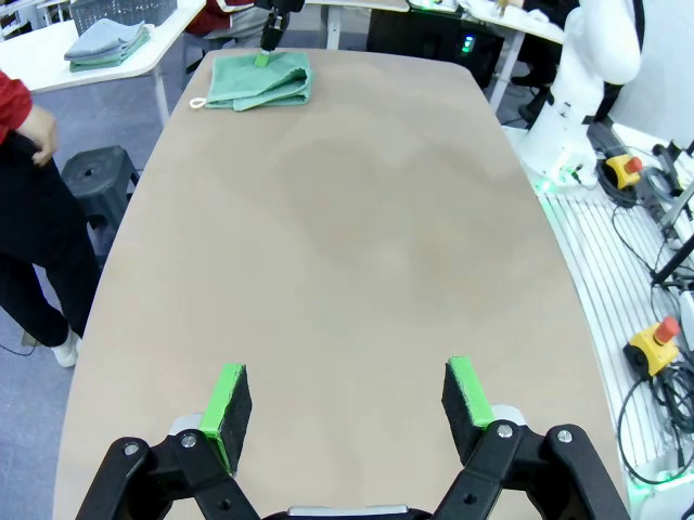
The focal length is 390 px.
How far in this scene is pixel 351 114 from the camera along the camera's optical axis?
0.640 metres

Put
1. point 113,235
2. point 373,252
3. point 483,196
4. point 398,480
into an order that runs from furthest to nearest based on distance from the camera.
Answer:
1. point 113,235
2. point 483,196
3. point 373,252
4. point 398,480

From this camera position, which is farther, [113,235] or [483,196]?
[113,235]

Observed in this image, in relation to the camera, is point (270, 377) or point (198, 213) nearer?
point (270, 377)

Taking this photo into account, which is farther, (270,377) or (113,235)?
(113,235)

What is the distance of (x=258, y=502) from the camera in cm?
29.6

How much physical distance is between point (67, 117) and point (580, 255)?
9.464ft

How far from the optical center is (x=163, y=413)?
1.086 feet

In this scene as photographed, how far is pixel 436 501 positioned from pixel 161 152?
58.9 centimetres

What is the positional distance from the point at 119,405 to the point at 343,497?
232 mm

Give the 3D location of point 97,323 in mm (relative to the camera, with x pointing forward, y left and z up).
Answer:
(375, 278, -63)

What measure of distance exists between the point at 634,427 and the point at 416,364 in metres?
0.457

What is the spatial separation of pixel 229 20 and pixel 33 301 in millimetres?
1726

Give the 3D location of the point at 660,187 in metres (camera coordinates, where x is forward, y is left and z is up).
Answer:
(0.809, -0.858, 0.216)

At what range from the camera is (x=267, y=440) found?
33.0cm

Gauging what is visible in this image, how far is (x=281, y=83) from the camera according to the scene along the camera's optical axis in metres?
0.631

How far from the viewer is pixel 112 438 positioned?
30.7 centimetres

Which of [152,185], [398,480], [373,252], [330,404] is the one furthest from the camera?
[152,185]

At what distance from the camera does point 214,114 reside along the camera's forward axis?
0.613m

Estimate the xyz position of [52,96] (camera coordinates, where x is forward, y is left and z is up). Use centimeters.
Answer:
(220.3, 225.0, 130.6)

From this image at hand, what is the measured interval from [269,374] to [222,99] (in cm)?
48.5

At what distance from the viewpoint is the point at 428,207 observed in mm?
523

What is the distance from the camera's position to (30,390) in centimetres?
108.2
